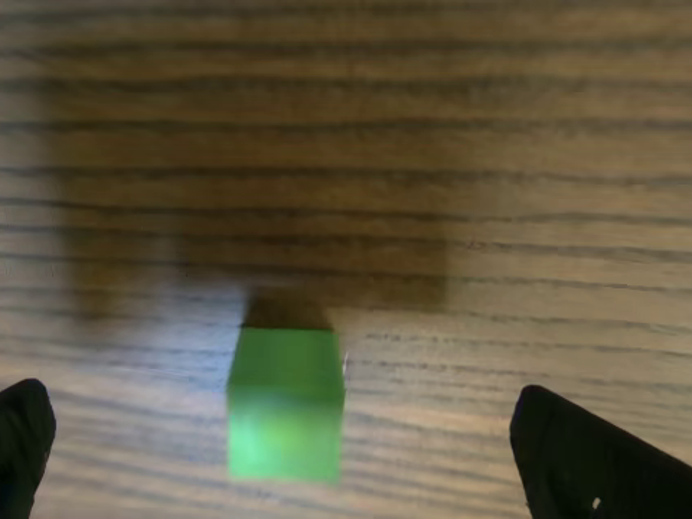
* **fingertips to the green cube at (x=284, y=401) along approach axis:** 0.5 inches.
